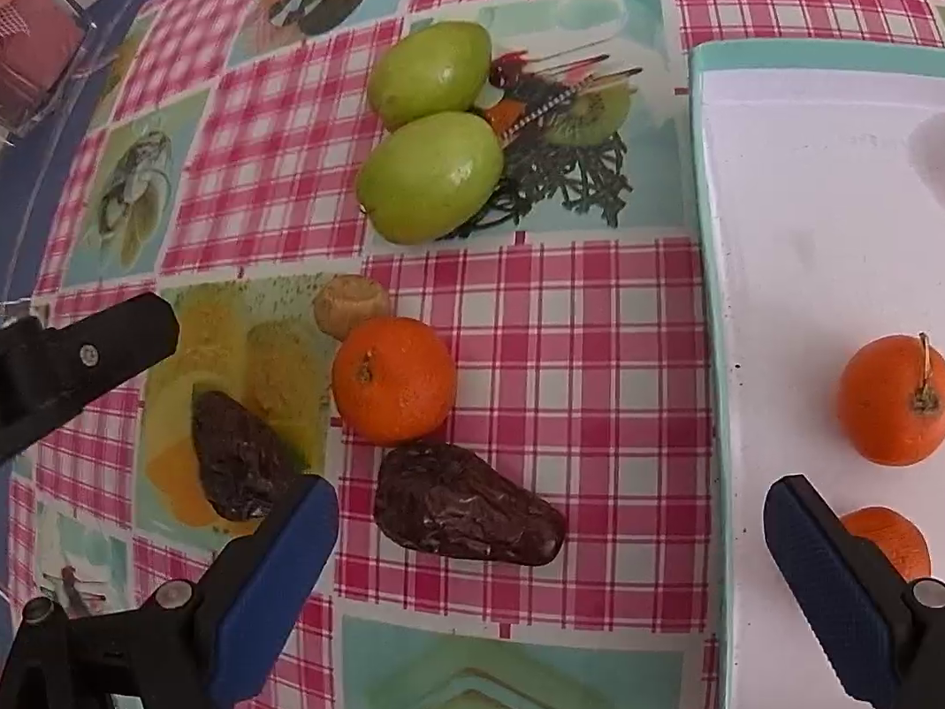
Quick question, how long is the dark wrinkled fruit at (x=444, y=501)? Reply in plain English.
53 millimetres end to end.
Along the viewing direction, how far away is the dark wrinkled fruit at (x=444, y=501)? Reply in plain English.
136 millimetres.
